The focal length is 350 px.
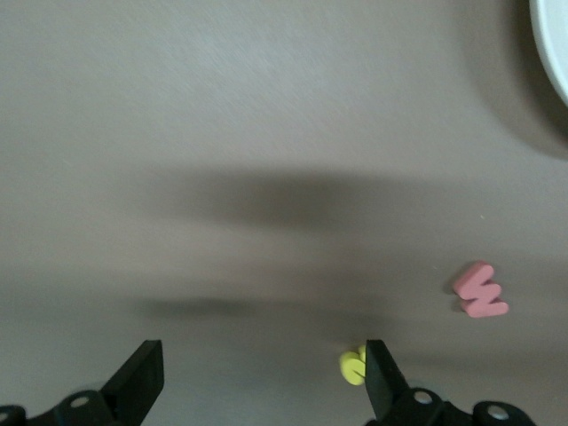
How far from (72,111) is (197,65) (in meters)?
0.07

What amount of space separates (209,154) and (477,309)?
183 millimetres

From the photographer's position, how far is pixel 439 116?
185mm

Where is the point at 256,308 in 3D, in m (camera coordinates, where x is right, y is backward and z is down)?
(-0.018, -0.213, 0.057)

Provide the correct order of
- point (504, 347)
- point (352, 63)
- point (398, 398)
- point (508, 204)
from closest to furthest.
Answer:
point (398, 398) → point (352, 63) → point (508, 204) → point (504, 347)

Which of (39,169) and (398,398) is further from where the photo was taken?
(39,169)

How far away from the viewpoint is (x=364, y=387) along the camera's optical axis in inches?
9.02

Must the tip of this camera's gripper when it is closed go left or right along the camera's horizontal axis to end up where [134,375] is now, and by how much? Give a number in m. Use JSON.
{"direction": "left", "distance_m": 0.044}

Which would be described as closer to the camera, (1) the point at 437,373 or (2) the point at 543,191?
(2) the point at 543,191

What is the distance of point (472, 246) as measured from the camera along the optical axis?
205mm

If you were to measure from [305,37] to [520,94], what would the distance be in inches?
4.68

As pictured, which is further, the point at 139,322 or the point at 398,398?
the point at 139,322

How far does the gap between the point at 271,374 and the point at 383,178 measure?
0.474ft

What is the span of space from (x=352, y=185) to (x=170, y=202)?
10.3 centimetres

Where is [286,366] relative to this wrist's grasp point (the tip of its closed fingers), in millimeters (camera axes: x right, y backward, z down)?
(10, -60, 36)

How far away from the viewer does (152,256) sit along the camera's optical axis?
202 millimetres

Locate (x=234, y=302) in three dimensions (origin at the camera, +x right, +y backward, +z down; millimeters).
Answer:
(-32, -211, 52)

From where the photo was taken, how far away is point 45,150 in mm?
186

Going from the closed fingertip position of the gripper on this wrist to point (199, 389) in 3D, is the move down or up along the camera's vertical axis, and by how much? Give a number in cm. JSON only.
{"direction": "down", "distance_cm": 5.2}

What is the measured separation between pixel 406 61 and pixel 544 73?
7.5 centimetres

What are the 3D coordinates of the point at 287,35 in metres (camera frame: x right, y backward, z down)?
(0.000, -0.174, -0.092)

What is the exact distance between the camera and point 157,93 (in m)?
0.18

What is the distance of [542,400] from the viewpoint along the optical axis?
23.4cm

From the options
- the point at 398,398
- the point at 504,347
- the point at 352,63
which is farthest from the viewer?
the point at 504,347

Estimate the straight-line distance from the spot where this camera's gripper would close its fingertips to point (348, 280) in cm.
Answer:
7.0

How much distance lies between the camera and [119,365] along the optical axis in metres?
0.22

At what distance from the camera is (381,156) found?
190mm
